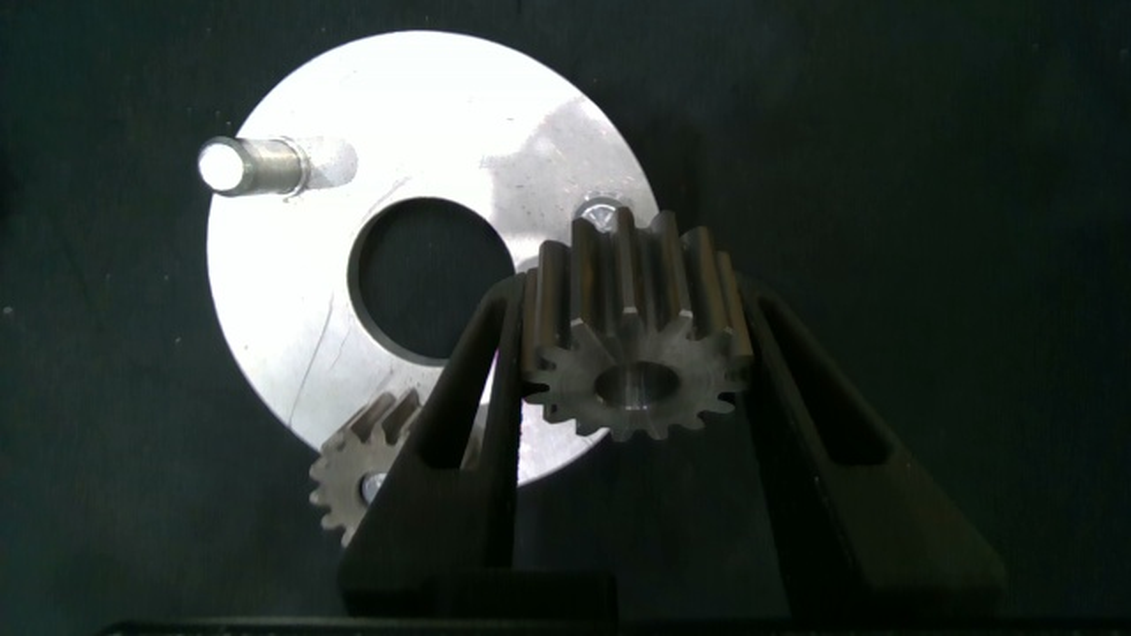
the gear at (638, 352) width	3.7 centimetres
